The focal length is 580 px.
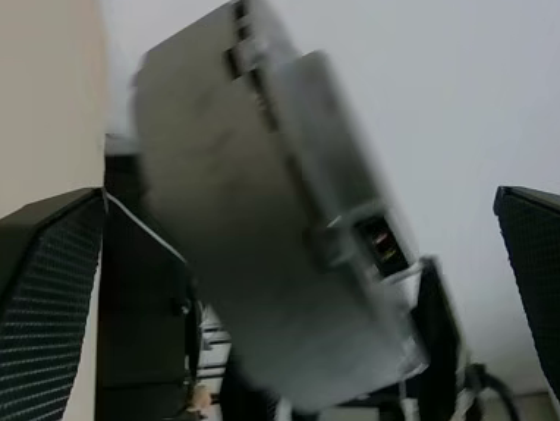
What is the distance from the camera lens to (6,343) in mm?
64

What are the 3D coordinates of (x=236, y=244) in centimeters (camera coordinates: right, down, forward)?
(-0.7, 0.5, 8.9)

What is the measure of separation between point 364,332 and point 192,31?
65 millimetres

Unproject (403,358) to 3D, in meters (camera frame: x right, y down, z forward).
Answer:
(0.022, 0.026, 0.105)

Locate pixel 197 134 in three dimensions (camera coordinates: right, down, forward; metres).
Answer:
(-0.013, -0.012, 0.093)

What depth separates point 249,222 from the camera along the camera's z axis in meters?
0.09

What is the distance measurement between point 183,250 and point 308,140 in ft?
0.09

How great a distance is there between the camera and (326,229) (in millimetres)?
84

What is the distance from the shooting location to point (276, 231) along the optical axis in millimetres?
87

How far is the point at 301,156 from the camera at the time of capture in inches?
3.39

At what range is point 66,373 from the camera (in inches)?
3.41

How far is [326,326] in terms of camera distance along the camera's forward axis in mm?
99

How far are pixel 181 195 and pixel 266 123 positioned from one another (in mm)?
17

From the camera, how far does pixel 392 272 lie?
9.8cm

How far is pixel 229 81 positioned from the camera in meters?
0.09
